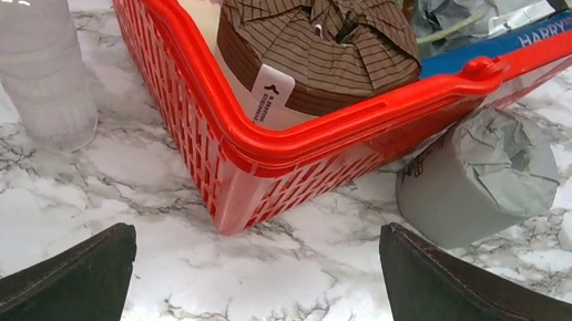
Question: What advance is still needed to bring the fingertips level with the red basket at (253,173) in centimeters? No need to be exact. Number only.
Answer: 5

Question: Is the robot's tool lined up with the red basket at (253,173), allowing 1 centimetre of error?
Answer: no

